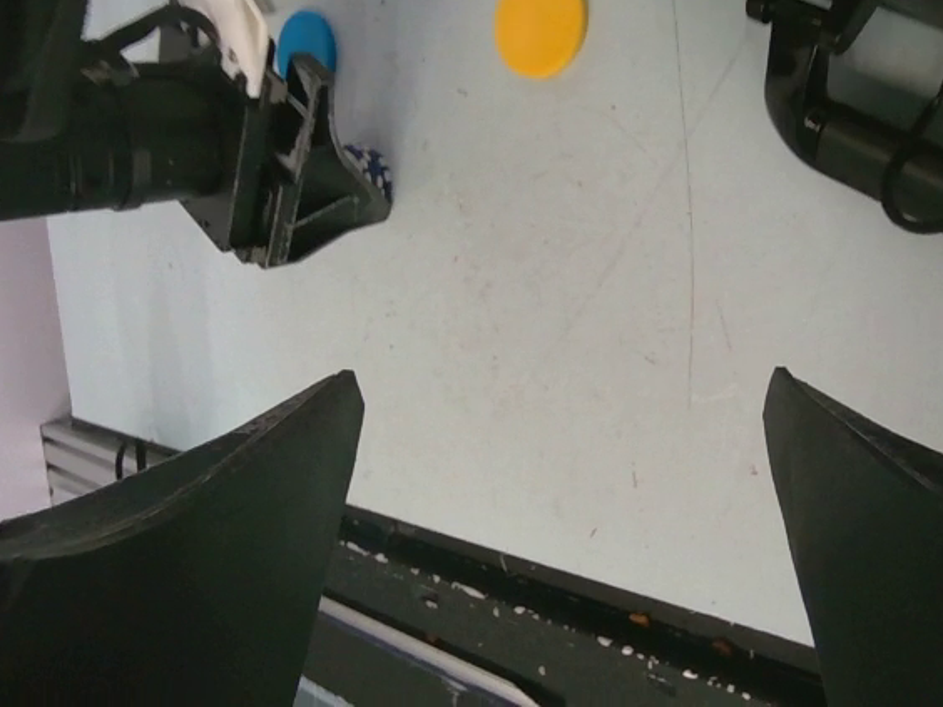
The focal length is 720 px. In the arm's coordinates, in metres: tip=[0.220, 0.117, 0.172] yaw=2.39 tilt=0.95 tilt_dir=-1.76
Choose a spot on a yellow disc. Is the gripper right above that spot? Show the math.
Yellow disc: pixel (539, 25)
Where the gripper would land: (809, 306)
Offset right in the picture ~ -0.125 m
Offset up in the picture ~ 0.120 m
Picture right, in the arm's axes = (cos(yaw), sin(yaw)) = (cos(2.39), sin(2.39)) = (-0.731, 0.683)
Picture up, in the arm's axes = (-sin(yaw), cos(yaw)) = (-0.683, -0.731)
Move = offset right * picture right + offset up * picture up = -0.125 * (-0.731, 0.683) + 0.120 * (-0.683, -0.731) = (0.009, -0.173) m
Target = tip + move = (0.220, 0.117) + (0.009, -0.173) = (0.229, -0.056) m
Distance to move = sqrt(0.009**2 + (-0.173)**2) = 0.173 m
Lined up (within 0.02 m)? 0.173 >= 0.02, so no
